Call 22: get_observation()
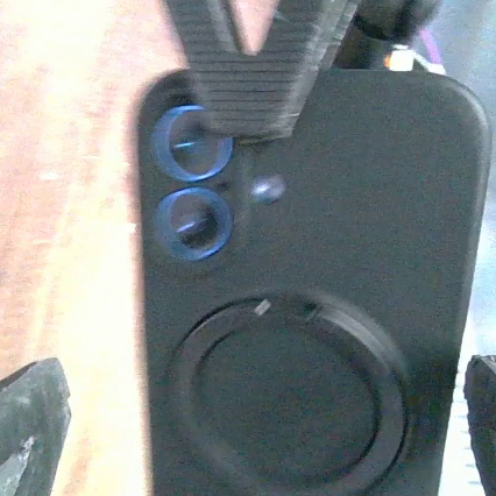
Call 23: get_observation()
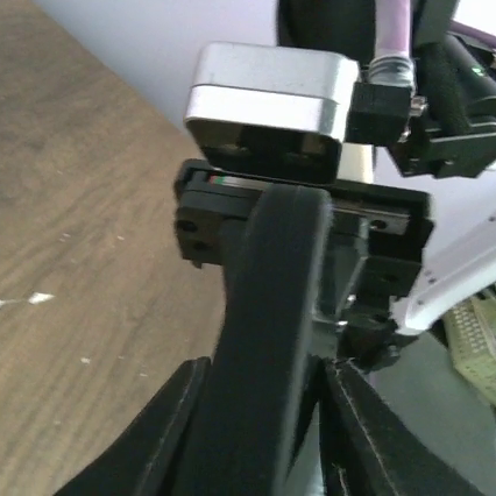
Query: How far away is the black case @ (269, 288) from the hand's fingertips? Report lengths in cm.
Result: 3
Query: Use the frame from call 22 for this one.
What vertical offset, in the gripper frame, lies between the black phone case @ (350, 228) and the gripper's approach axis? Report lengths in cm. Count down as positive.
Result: -3
